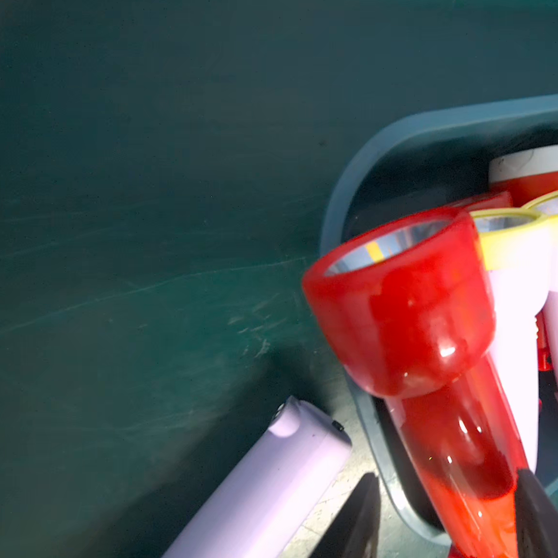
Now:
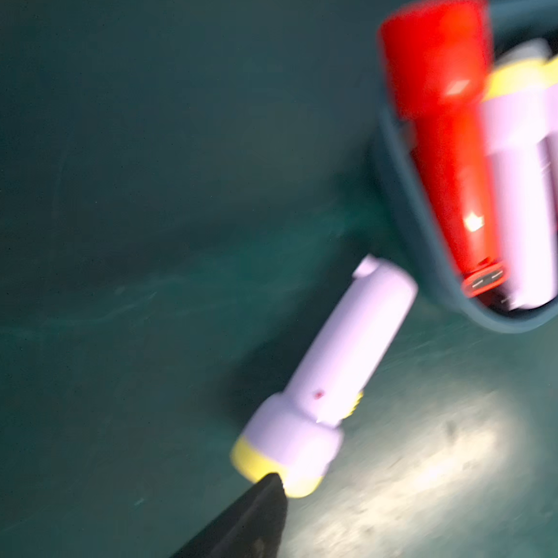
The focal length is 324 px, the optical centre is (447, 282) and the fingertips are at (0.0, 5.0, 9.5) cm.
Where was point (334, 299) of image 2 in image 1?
[235, 456]
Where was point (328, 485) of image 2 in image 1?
out of view
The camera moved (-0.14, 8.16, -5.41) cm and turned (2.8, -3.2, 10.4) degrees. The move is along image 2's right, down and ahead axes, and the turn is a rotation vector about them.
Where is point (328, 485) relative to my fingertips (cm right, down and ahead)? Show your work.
Match in image 1: out of view, so can't triangulate
Depth by eye ~ 20.1 cm
Right of the camera ~ -7.4 cm
Down from the camera ~ 11.8 cm
Offset = (right, down, depth) - fingertips = (-7.4, 11.8, 20.1) - (0.0, 5.0, 9.5) = (-7.4, 6.8, 10.6) cm
Between the fingers? no
